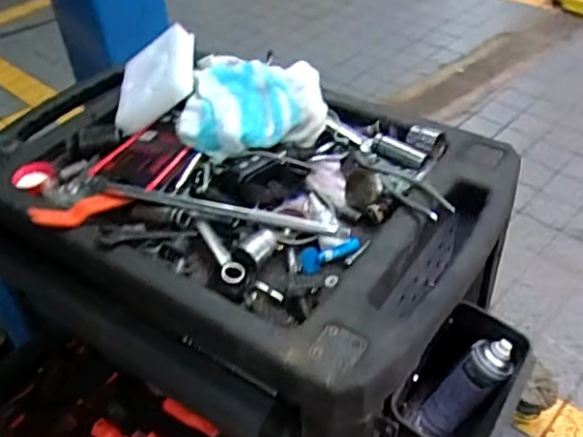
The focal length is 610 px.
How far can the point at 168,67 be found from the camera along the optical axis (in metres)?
0.929

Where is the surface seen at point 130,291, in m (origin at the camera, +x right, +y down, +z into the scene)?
(-0.190, 0.086, 0.722)

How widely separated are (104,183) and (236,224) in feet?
0.628

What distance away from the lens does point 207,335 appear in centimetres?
68.2

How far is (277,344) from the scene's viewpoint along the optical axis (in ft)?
2.046

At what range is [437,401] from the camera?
928 millimetres

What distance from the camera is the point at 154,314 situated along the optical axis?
0.724 m

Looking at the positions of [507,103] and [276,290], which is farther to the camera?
[507,103]

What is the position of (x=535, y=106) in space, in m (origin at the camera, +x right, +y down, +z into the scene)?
(0.999, -0.458, 2.495)

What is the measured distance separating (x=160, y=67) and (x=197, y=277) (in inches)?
15.15

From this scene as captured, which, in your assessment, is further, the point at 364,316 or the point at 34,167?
the point at 34,167

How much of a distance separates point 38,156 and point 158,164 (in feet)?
0.664

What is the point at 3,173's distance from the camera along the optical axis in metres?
0.870

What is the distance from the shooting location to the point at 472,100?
9.023 feet

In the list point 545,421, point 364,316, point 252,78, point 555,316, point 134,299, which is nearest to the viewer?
point 364,316

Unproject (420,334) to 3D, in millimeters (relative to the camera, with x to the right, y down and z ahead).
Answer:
(133, 120, 636)

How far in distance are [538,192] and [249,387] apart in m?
1.874

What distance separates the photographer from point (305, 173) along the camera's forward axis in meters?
0.839

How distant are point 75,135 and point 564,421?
135.5cm

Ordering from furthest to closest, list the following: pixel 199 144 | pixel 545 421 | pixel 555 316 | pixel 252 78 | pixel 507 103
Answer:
pixel 507 103 → pixel 555 316 → pixel 545 421 → pixel 252 78 → pixel 199 144

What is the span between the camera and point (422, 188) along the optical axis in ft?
2.589

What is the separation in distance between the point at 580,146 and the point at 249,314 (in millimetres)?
2107
